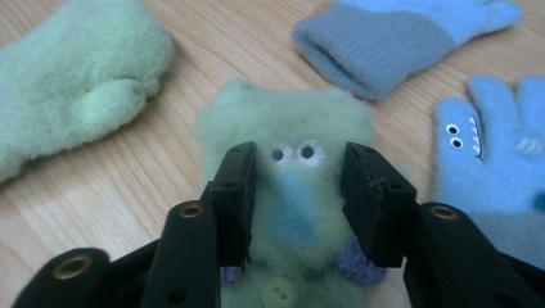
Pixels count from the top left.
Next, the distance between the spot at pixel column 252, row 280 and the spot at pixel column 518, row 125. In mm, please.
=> approx. 134 mm
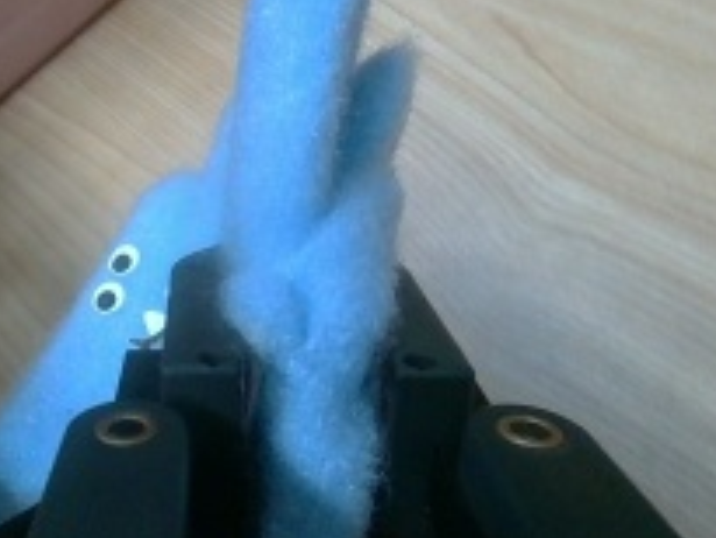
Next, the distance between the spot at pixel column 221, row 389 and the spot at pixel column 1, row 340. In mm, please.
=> approx. 151 mm
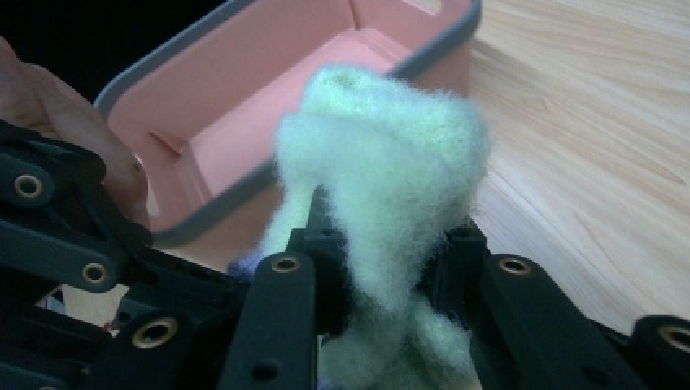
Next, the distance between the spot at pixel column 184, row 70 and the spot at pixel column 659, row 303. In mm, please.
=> approx. 379 mm
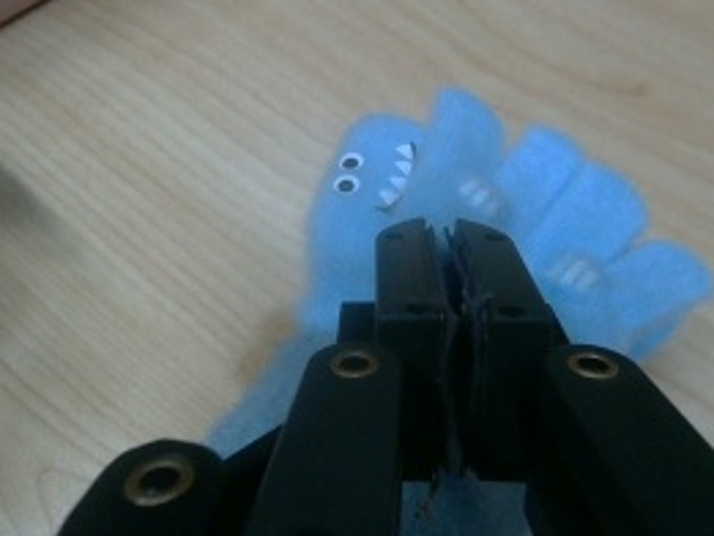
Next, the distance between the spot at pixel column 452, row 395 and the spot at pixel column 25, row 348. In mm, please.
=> approx. 140 mm
